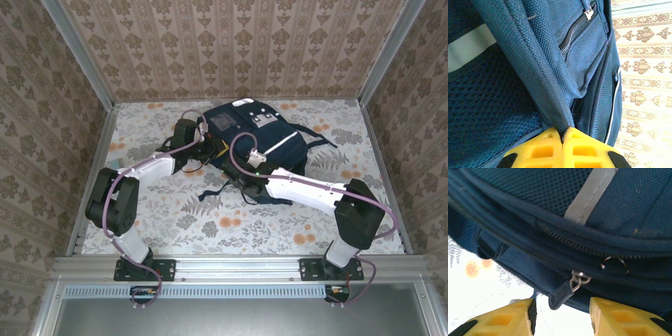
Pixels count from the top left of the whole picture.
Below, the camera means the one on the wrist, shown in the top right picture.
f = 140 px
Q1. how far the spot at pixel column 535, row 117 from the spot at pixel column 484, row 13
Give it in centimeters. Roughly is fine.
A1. Around 7 centimeters, point to point.

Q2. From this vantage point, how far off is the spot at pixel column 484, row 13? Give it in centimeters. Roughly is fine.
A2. Looks like 6 centimeters.

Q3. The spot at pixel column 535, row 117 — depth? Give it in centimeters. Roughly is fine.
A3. Somewhere near 11 centimeters.

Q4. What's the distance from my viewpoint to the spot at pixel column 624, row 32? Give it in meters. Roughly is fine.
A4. It's 0.67 meters away.

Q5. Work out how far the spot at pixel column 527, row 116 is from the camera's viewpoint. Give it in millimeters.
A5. About 103 millimeters from the camera.

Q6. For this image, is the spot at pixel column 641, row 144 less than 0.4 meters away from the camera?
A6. nope

